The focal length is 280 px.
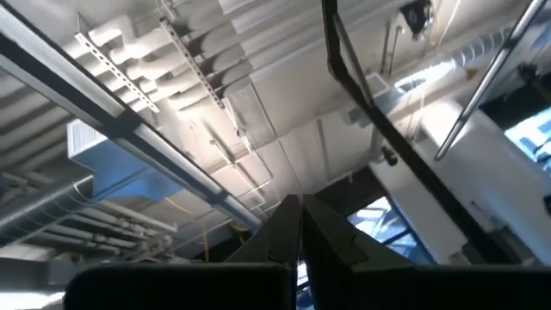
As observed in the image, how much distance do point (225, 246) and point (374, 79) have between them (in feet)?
12.160

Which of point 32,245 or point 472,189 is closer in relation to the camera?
point 32,245

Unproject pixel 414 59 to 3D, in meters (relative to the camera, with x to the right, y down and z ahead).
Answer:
(1.646, -1.173, 3.321)

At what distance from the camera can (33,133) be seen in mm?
2029

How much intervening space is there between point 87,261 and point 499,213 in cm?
563.4

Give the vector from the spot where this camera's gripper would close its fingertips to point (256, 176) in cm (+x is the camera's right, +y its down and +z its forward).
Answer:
(-29.8, 24.2, 386.3)

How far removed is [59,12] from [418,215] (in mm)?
4552

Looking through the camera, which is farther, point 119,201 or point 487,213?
point 487,213

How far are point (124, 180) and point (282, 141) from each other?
1.962m

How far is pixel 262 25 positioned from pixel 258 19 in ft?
0.159

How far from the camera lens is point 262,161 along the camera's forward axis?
371.0 centimetres

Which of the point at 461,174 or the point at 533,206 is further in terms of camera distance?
the point at 461,174

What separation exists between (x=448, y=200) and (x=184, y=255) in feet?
15.915

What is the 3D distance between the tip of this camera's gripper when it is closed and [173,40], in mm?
1853

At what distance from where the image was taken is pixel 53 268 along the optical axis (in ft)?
10.791

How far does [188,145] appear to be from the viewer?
3.043 m

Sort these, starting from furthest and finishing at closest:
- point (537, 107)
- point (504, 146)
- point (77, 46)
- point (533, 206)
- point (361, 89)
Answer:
point (537, 107)
point (504, 146)
point (533, 206)
point (77, 46)
point (361, 89)

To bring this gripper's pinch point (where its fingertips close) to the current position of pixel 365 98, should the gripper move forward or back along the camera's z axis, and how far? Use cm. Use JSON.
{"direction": "forward", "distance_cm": 77.6}

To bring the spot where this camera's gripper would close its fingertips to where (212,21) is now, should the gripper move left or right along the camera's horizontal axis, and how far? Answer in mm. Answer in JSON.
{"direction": "left", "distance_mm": 416}

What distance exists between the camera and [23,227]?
2.195m

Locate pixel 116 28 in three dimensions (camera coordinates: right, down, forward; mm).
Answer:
(-1006, -807, 1729)

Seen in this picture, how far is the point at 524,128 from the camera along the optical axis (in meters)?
4.221

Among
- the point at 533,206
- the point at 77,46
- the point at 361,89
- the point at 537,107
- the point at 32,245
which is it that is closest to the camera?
the point at 361,89

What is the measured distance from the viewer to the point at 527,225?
138.09 inches

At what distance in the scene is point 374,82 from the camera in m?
3.184

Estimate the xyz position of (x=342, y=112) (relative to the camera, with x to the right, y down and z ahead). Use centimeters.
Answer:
(76.9, -53.6, 330.4)

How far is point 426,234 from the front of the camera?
13.090 feet
